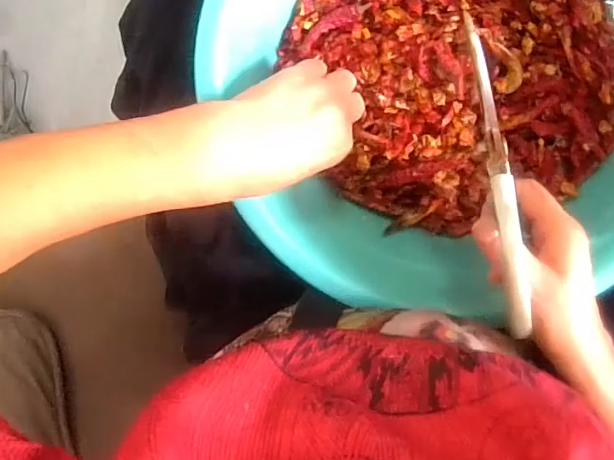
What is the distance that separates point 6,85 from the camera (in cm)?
92.4

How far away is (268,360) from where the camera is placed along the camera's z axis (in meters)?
0.302

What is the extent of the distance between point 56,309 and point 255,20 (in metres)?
0.440

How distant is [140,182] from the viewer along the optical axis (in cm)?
27.8

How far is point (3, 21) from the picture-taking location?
0.950 m

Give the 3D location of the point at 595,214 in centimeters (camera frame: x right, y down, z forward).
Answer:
(23.7, -1.7, 38.8)

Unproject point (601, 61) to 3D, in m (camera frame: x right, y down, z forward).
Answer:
(0.238, -0.144, 0.367)

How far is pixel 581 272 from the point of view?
1.004 feet

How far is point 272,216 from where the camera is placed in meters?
0.388

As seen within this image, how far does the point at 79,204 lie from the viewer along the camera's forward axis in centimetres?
25.8

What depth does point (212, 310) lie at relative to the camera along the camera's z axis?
47.0cm

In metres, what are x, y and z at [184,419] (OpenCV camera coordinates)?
(-0.062, 0.093, 0.244)

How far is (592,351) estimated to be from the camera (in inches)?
11.89
